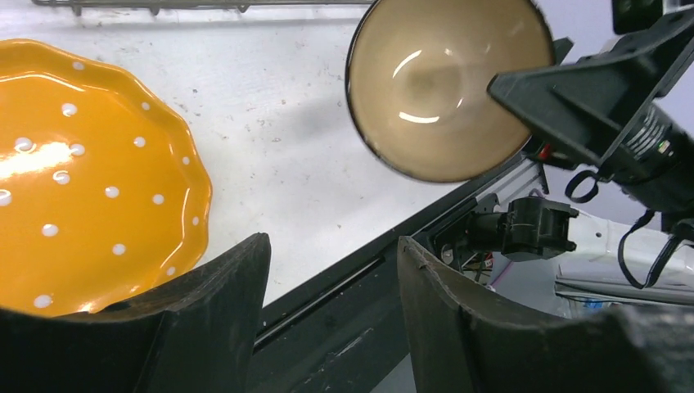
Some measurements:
Prompt: State the lateral offset of the orange white-dotted scalloped plate at 107,187 with respect to the gripper tips. Give it in metres. Reply in plain English.
Response: The arm's lateral step to align the jaws with the orange white-dotted scalloped plate at 107,187 is 0.162m left.

Prompt: Determine the left-right offset of the brown bowl at 432,47 from the fingertips. Give it in metres. Reply in plain English.
Response: The sideways correction needed to align the end effector with the brown bowl at 432,47 is 0.062m right.

Prompt: How much more forward travel do the fingers need to be level with the brown bowl at 432,47 (metres)? Reply in plain English.
Response: Counting only the direction the gripper points, the brown bowl at 432,47 is ahead of the jaw tips by 0.150m.

Prompt: Along the approach direction, how far is the orange white-dotted scalloped plate at 107,187 past the fingertips (metres)? Reply in plain English.
Response: The forward offset of the orange white-dotted scalloped plate at 107,187 from the gripper's fingertips along the gripper's axis is 0.079m.

